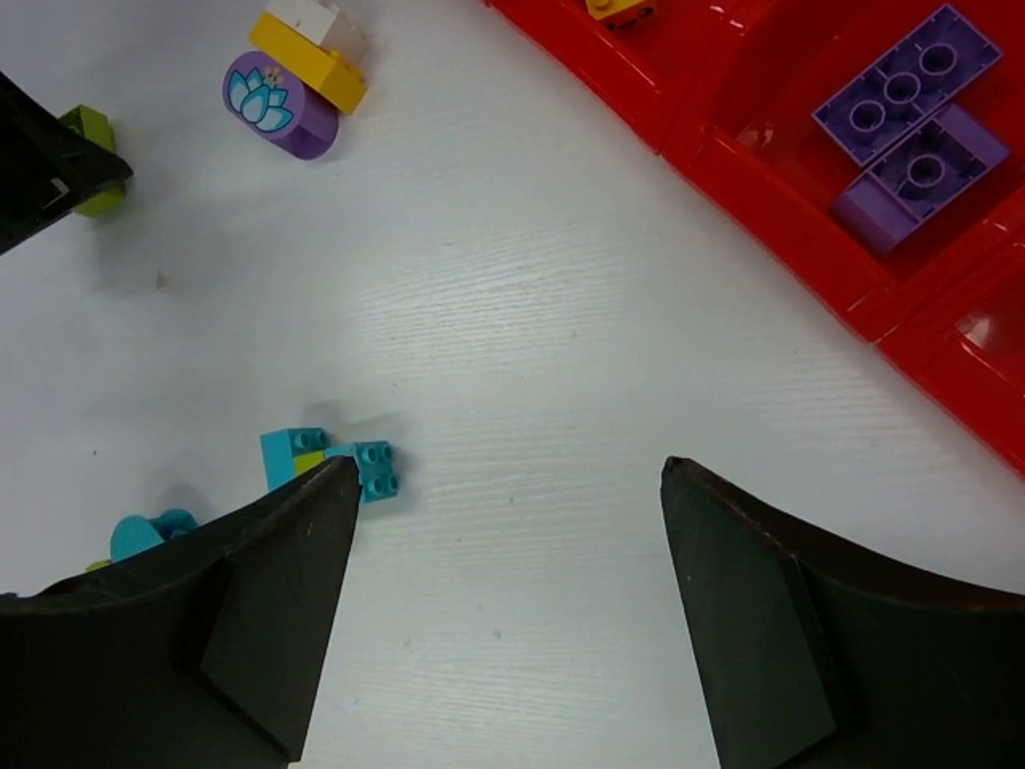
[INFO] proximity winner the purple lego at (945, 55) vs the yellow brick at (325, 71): The purple lego
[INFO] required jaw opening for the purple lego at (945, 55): 1.2 in
